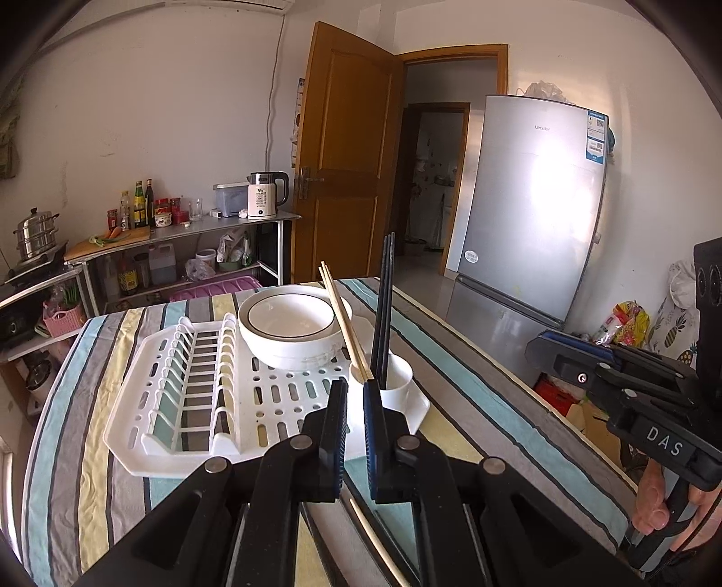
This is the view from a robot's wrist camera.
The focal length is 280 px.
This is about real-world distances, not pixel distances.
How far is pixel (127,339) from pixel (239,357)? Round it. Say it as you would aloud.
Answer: twenty-four centimetres
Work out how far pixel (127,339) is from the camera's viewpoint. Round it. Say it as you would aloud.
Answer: thirty-seven centimetres
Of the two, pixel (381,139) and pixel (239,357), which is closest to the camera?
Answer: pixel (239,357)
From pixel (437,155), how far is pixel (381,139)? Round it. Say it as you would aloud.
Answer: two hundred twenty-three centimetres
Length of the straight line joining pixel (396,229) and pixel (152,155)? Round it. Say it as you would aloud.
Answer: two hundred eighty-two centimetres
